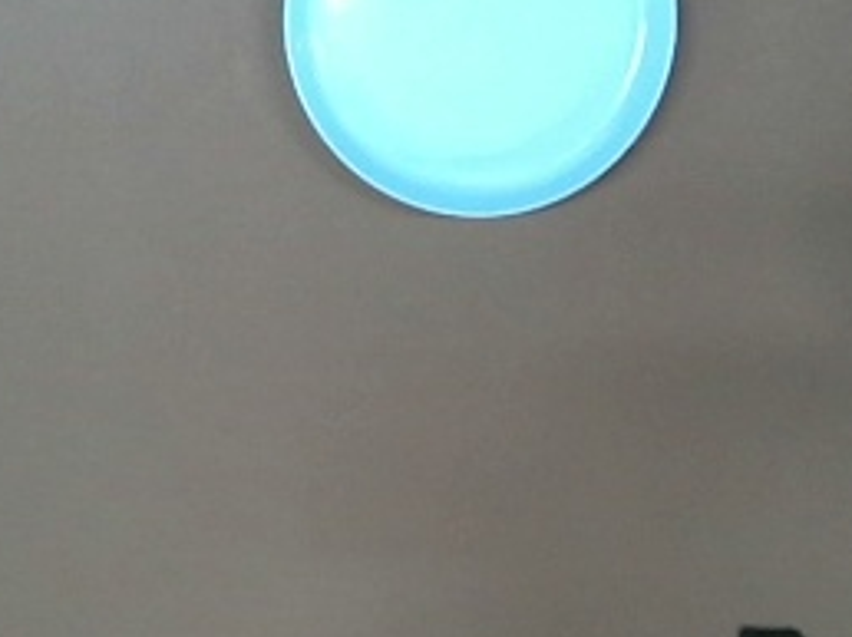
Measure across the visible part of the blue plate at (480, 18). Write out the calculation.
Physical size ~ 18.9 cm
Edge pixels: (282, 19), (678, 19)
Size in the image = 678 - 282 = 396 px
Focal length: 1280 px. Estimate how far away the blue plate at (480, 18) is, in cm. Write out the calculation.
Distance = focal length * physical size / size in the image = 1280 * 18.9 / 396 = 61.1 cm
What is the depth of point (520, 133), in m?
0.627
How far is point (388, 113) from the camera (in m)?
0.627
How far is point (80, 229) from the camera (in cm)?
64.6
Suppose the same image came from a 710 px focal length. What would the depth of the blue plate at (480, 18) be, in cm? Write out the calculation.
Distance = focal length * physical size / size in the image = 710 * 18.9 / 396 = 33.9 cm
